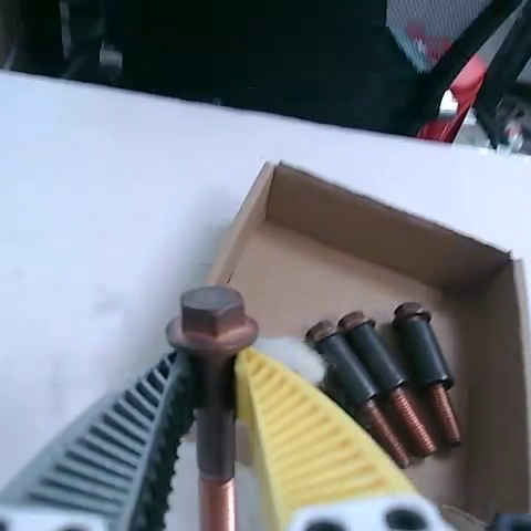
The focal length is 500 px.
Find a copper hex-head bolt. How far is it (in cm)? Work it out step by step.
Pixel: (415, 332)
Edges: (406, 302), (456, 445)
Apparent span = sqrt((456 - 406)**2 + (445 - 302)**2) = 151 px
True span ~ 7.4 cm
Depth = focal length * true span / apparent span = 500 * 7.4 / 151 = 24.5 cm
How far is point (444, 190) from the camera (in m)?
0.380
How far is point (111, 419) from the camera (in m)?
0.096
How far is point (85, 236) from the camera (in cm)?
28.5
